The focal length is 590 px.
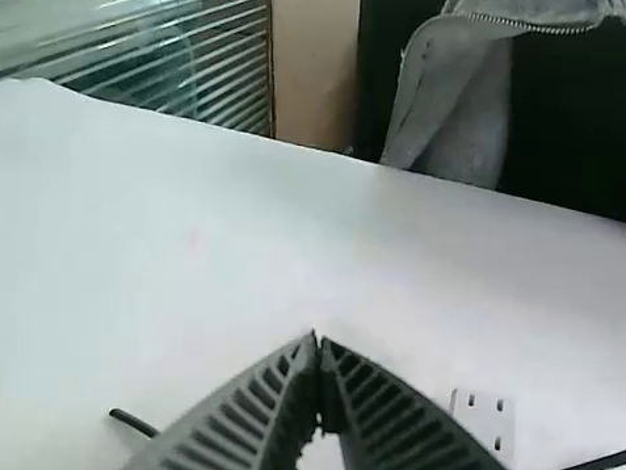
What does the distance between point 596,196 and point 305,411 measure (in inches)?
17.02

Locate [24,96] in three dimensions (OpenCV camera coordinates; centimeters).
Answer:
(-26.8, -12.9, 57.3)

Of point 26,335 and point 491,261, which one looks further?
point 491,261

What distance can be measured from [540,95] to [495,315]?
0.211 meters

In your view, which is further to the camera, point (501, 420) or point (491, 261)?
point (491, 261)

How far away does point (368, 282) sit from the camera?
35.7 cm

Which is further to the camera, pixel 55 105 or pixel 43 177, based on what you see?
pixel 55 105

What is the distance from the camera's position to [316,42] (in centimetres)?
123.6

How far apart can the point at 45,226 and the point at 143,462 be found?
0.333 meters

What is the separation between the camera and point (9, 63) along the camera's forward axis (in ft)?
2.171

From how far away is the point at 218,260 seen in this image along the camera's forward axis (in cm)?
36.9

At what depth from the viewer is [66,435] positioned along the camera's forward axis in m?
0.259

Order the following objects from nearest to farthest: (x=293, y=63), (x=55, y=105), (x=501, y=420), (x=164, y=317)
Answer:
(x=501, y=420) → (x=164, y=317) → (x=55, y=105) → (x=293, y=63)

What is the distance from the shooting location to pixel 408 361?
0.995ft

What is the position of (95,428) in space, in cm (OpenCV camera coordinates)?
(-9.3, 8.3, 26.3)

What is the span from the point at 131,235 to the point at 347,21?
106.8cm

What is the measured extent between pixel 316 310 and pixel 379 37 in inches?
48.97

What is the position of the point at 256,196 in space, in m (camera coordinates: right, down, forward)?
(-0.041, -0.028, 0.438)

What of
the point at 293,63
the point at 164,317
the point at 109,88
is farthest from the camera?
the point at 293,63

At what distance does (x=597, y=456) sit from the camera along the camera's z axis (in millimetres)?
259

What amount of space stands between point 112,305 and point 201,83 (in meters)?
0.714

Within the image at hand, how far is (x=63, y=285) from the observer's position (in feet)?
1.125

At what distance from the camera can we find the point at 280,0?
107.6 centimetres
